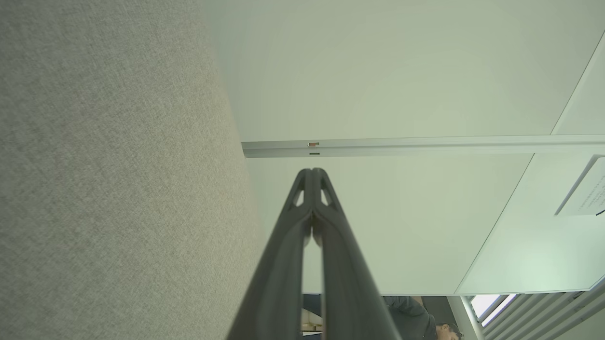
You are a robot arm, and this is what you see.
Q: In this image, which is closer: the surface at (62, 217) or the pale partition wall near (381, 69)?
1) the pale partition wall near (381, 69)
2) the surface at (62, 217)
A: 2) the surface at (62, 217)
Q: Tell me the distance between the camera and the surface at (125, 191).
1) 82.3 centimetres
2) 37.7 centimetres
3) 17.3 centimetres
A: 3) 17.3 centimetres
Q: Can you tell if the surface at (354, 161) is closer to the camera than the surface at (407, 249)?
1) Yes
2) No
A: 1) Yes
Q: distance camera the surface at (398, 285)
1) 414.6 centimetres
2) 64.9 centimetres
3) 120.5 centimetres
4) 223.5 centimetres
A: 3) 120.5 centimetres
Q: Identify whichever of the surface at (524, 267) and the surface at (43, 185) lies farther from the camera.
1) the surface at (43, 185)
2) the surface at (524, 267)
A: 2) the surface at (524, 267)
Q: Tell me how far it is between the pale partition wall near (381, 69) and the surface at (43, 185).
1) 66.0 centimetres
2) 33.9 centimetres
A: 1) 66.0 centimetres
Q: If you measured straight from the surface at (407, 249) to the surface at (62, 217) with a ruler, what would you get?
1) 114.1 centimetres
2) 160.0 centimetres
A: 1) 114.1 centimetres
